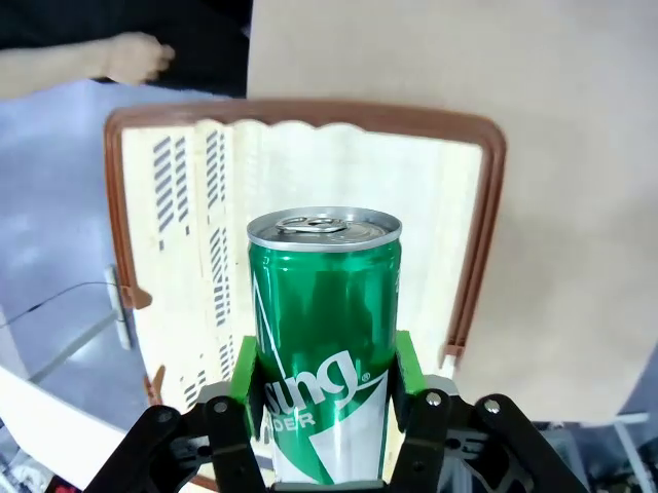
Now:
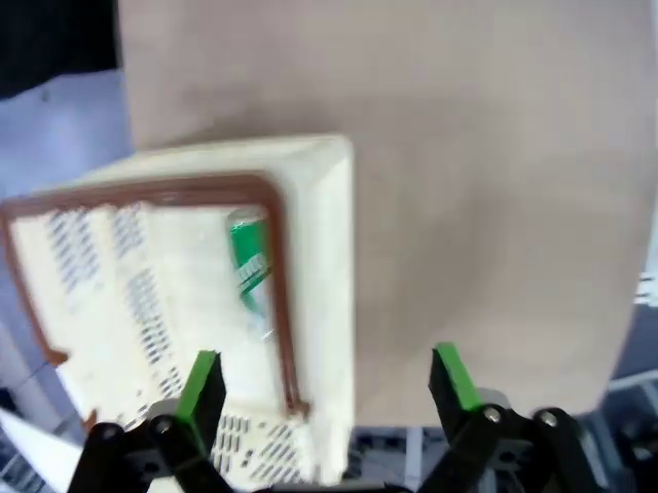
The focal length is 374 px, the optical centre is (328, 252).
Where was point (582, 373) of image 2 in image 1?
[610, 384]
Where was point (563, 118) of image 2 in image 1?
[643, 159]
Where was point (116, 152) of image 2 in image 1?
hidden
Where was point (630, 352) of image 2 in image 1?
hidden
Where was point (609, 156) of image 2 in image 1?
out of view
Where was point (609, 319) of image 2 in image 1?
[641, 338]
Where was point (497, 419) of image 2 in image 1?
on the gripper
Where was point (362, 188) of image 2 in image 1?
hidden
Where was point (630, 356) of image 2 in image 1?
hidden
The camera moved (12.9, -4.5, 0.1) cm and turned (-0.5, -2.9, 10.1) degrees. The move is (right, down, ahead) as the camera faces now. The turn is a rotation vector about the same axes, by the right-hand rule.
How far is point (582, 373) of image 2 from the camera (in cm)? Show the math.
Same point in image 1: (610, 384)
Lens distortion: too large to triangulate
Depth: about 38.9 cm
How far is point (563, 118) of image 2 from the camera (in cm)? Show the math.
Same point in image 1: (643, 159)
Lens distortion: too large to triangulate
Depth: about 29.0 cm
